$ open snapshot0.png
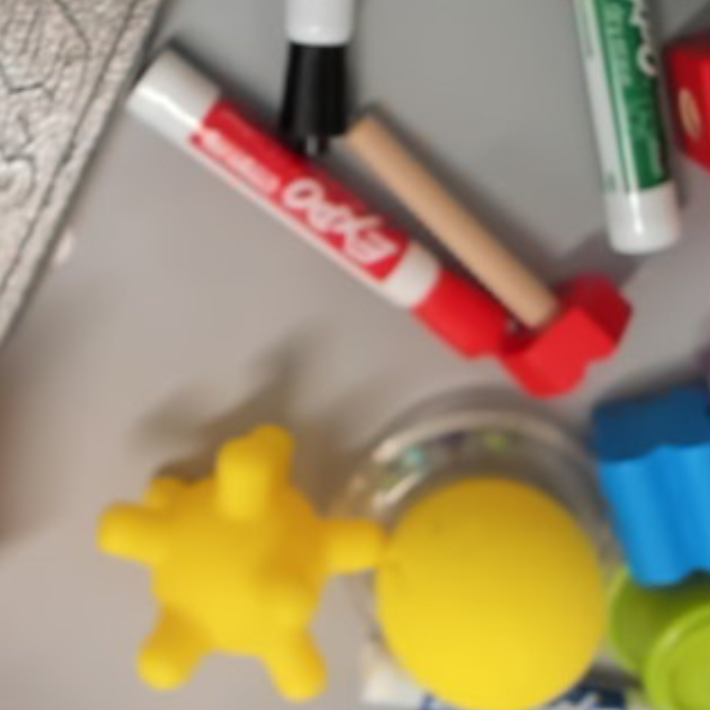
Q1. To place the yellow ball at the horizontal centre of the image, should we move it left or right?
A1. left

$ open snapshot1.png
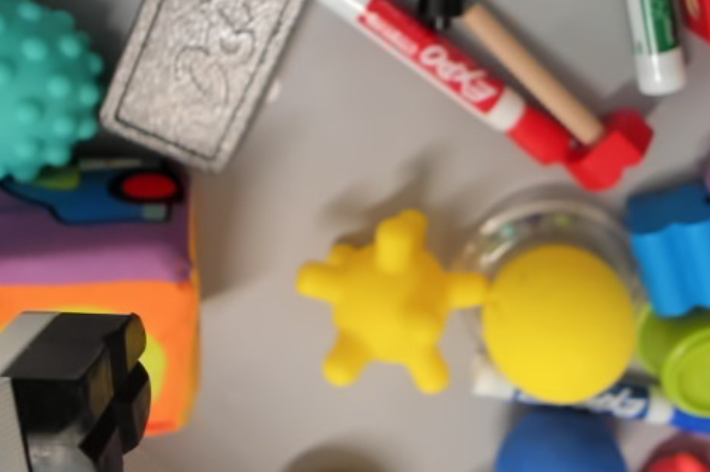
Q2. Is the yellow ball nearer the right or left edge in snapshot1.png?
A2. right

